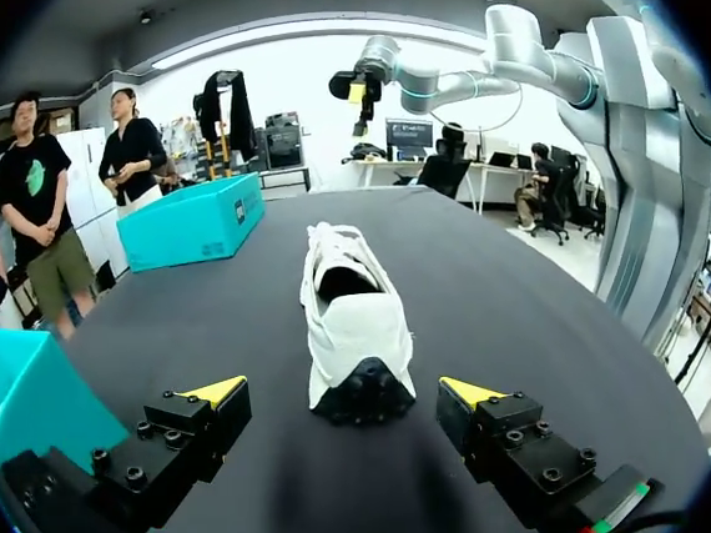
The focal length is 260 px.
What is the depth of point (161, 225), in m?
0.459
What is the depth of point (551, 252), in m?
2.206
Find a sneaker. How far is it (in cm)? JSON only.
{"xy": [349, 321], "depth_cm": 15.9}
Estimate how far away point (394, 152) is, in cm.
262.2
